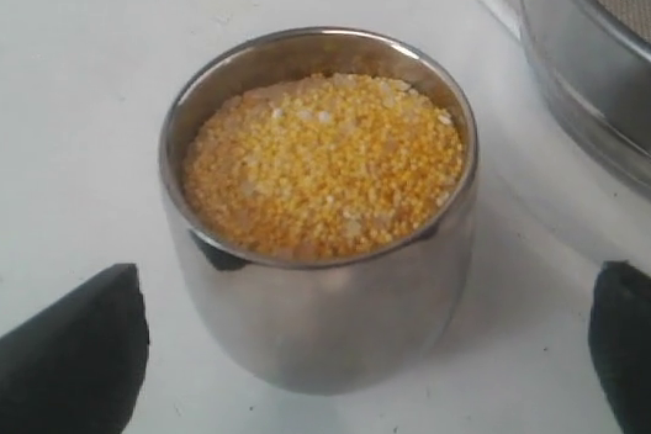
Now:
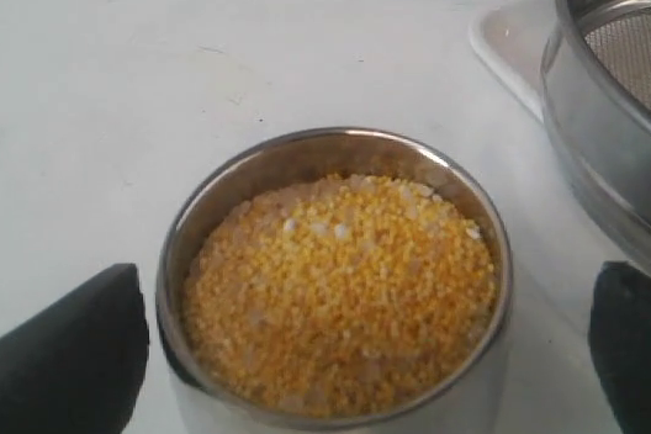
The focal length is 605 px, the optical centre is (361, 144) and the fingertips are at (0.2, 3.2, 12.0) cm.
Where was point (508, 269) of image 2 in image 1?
[474, 145]
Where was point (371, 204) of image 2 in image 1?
[352, 95]
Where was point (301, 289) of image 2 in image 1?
[289, 164]
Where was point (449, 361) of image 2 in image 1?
[419, 221]
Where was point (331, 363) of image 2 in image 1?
[316, 222]
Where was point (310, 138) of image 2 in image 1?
[293, 38]
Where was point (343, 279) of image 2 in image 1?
[326, 154]
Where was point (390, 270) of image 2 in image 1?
[368, 147]
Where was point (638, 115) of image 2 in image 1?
[609, 25]
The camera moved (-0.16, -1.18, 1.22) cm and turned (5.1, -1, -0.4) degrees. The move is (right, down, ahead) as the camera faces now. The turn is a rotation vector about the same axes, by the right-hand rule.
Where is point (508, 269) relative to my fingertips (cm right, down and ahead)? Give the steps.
Match in image 1: (474, 145)
Lens distortion: small
Corrected for the turn = (474, 145) rotated by (-5.1, 1, 0.4) degrees = (485, 200)
Parallax in y = 200 − 269 = -69 px
Pixels from centre = 200 − 144 = 56 px
Depth = (focal length × move down − pixels from centre × move ahead) / parallax = (605 × (-1.18) − 56 × 1.22) / (-69) = (-713.9 − 68.32) / (-69) = -782.22 / (-69) = 11.3 cm
Right of the camera = (x − centre x) × depth / focal length = (508 − 361) × 11.3 / 605 = 2.7 cm
Down from the camera = (y − centre y) × depth / focal length = (269 − 144) × 11.3 / 605 = 2.3 cm
Offset = (right, down, depth) − fingertips = (2.7, 2.3, 11.3) − (0.2, 3.2, 12.0) = (2.5, -0.9, -0.7) cm
Would closing now pinch that exact spot? maybe
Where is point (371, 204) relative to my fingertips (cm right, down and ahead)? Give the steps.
Match in image 1: (352, 95)
Lens distortion: small
Corrected for the turn = (352, 95) rotated by (-5.1, 1, 0.4) degrees = (363, 149)
Parallax in y = 149 − 204 = -55 px
Pixels from centre = 149 − 144 = 5 px
Depth = (focal length × move down − pixels from centre × move ahead) / parallax = (605 × (-1.18) − 5 × 1.22) / (-55) = (-713.9 − 6.1) / (-55) = -720 / (-55) = 13.1 cm
Right of the camera = (x − centre x) × depth / focal length = (371 − 361) × 13.1 / 605 = 0.2 cm
Down from the camera = (y − centre y) × depth / focal length = (204 − 144) × 13.1 / 605 = 1.3 cm
Offset = (right, down, depth) − fingertips = (0.2, 1.3, 13.1) − (0.2, 3.2, 12.0) = (0.0, -1.9, 1.1) cm
Would closing now pinch that exact spot? no
